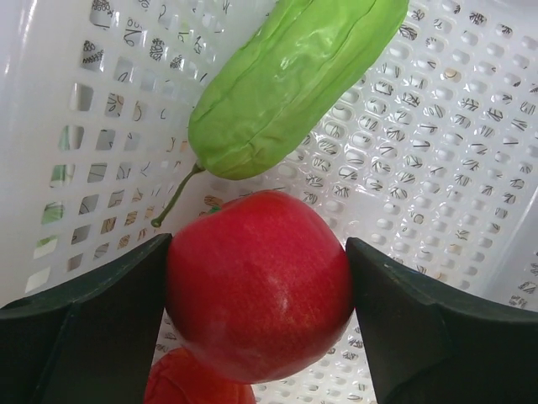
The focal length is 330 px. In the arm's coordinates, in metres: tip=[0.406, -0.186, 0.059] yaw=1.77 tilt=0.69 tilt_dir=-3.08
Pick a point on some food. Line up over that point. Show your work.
Food: pixel (261, 305)
Spot straight below the gripper: (259, 244)
Error right in the image ≈ -0.005 m
Error up in the image ≈ -0.002 m
Image right, in the arm's axes = (cos(yaw), sin(yaw)) = (cos(1.77), sin(1.77)) = (-0.198, 0.980)
Image up, in the arm's axes = (-sin(yaw), cos(yaw)) = (-0.980, -0.198)
Move = error right × image right + error up × image up = -0.005 × (-0.198, 0.980) + (-0.002) × (-0.980, -0.198) = (0.003, -0.005) m
New position = tip + move = (0.406, -0.186) + (0.003, -0.005) = (0.409, -0.191) m
Length of the move = √(0.003² + (-0.005)²) = 0.006 m
Already lined up (within 0.02 m)? 0.006 < 0.02, so yes
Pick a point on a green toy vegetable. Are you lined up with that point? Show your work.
Green toy vegetable: pixel (314, 46)
Spot straight below the gripper: (259, 244)
Error right in the image ≈ 0.018 m
Error up in the image ≈ 0.080 m
Image right, in the arm's axes = (cos(yaw), sin(yaw)) = (cos(1.77), sin(1.77)) = (-0.198, 0.980)
Image up, in the arm's axes = (-sin(yaw), cos(yaw)) = (-0.980, -0.198)
Move = error right × image right + error up × image up = 0.018 × (-0.198, 0.980) + 0.080 × (-0.980, -0.198) = (-0.082, 0.002) m
New position = tip + move = (0.406, -0.186) + (-0.082, 0.002) = (0.324, -0.184) m
Length of the move = √((-0.082)² + 0.002²) = 0.082 m
Lined up (within 0.02 m)? 0.082 ≥ 0.02, so no
